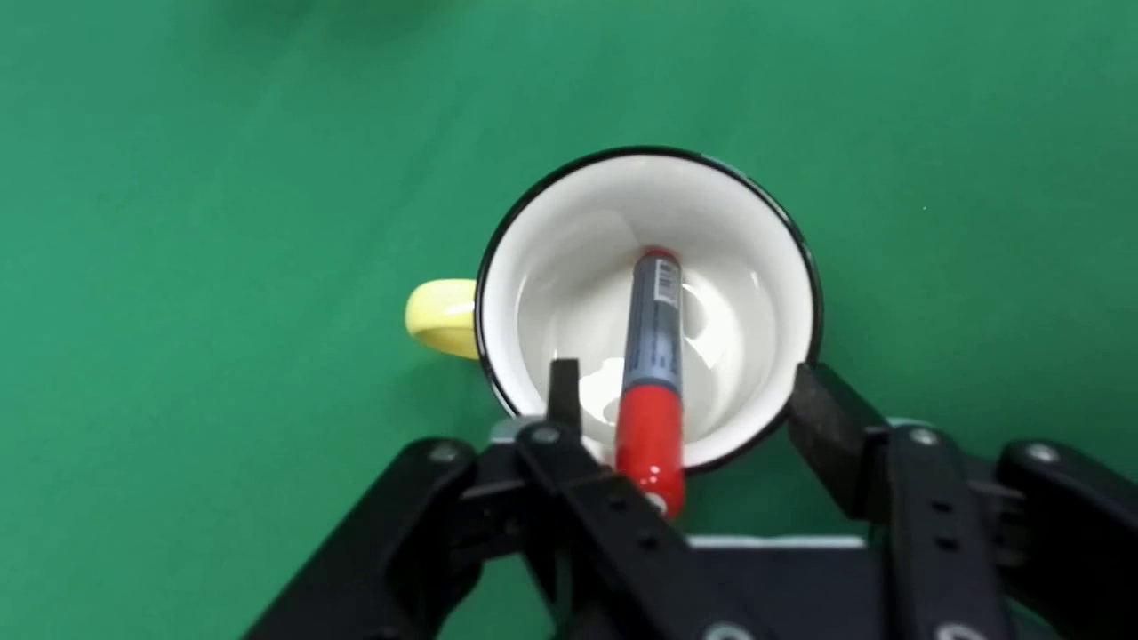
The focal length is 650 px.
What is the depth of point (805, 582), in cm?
8.9
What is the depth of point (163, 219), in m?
0.30
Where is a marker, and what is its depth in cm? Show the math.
Location: (653, 348)
Edges: (622, 385), (681, 384)
Apparent size = √((681 − 622)² + (385 − 384)²) = 59 px
Physical size ≈ 1.6 cm
Distance = focal length × physical size ÷ apparent size = 650 × 1.6 ÷ 59 = 17.6 cm
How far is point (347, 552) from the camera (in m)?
0.09
